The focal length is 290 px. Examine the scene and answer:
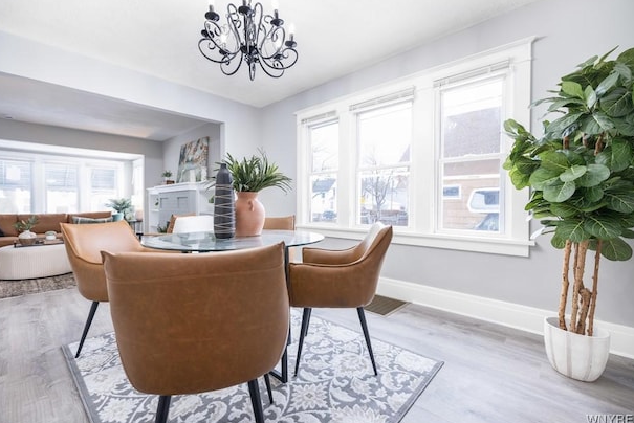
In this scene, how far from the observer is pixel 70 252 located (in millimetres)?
1835

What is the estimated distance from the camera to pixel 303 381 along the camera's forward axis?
1.62m

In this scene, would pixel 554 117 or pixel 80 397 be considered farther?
pixel 554 117

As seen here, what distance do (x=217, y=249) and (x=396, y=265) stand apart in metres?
2.17

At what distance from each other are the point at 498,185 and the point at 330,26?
6.59ft

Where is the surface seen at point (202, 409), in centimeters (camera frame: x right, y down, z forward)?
(-55, 95, 139)

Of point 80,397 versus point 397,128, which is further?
point 397,128

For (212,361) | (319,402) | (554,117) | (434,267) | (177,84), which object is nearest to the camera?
(212,361)

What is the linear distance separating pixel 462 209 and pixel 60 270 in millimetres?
5237

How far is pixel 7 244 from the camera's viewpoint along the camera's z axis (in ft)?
15.0

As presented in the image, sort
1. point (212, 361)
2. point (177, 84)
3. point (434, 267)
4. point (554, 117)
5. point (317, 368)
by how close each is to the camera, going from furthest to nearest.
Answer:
point (177, 84), point (434, 267), point (554, 117), point (317, 368), point (212, 361)

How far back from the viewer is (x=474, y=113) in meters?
2.61

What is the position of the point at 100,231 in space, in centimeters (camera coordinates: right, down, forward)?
(-160, 15, 212)

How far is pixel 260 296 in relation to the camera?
935 millimetres

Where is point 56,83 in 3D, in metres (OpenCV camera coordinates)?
(-2.58, -1.27, 2.82)

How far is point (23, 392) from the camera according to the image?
59.6 inches

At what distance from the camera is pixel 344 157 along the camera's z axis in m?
3.49

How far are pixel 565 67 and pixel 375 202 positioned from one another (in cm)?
191

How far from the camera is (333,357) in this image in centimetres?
188

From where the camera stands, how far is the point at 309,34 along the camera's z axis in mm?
2638

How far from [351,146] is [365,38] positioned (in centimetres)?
112

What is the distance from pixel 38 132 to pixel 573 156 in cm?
807

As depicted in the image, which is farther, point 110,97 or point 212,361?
point 110,97
